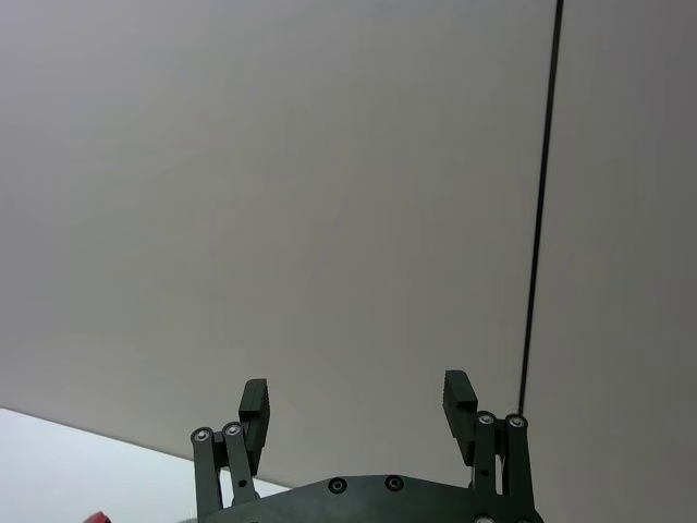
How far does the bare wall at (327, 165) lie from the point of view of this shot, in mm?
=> 347mm.
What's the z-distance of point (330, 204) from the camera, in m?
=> 0.355m.
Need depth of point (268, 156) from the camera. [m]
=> 0.365m.
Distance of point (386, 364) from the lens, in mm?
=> 372mm.
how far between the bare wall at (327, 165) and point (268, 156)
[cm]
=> 5.5cm.
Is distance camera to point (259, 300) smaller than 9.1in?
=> No.
